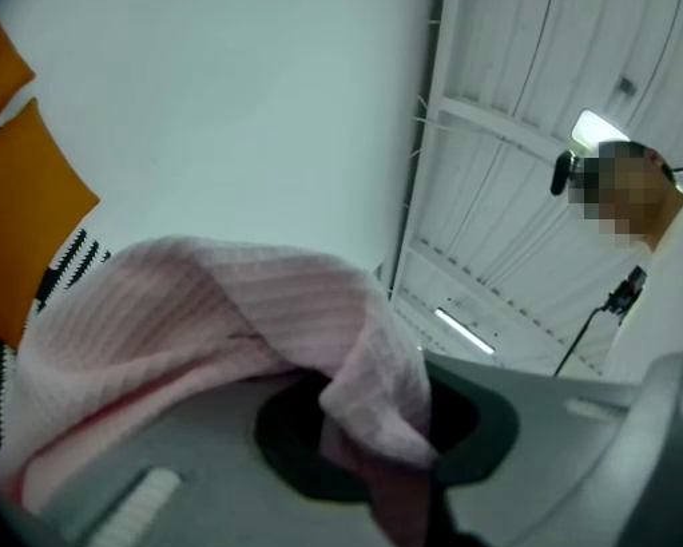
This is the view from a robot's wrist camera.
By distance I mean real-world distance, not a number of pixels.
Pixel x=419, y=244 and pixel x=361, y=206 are 1.46 m apart.
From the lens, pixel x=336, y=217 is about 1.57 m away.
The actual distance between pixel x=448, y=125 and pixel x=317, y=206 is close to 1.34 m.
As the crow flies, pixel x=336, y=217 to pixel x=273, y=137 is 0.83 m.
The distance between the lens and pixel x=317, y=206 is 1.35 m.
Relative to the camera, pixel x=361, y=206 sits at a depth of 1.72 m.
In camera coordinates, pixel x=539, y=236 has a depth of 1.33 m.
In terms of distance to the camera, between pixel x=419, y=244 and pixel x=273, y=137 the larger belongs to pixel x=419, y=244.
